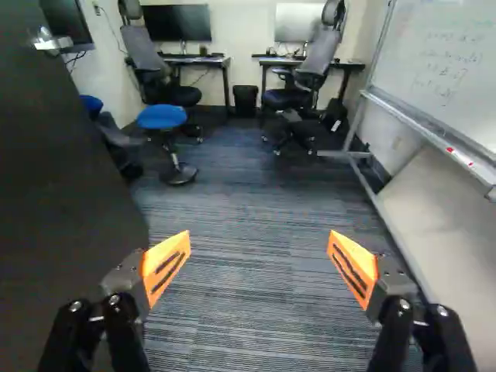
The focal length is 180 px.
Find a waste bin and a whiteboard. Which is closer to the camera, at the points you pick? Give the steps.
Waste bin: at (245, 93), depth ≈ 262.5 cm
Whiteboard: at (436, 65), depth ≈ 84.9 cm
Comparison: 84.9 < 262.5
Closer to the camera: whiteboard
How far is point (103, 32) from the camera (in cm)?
183.7
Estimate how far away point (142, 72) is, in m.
1.620
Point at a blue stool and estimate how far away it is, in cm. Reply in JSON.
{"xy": [159, 120], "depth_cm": 123.2}
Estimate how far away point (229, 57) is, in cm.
246.6
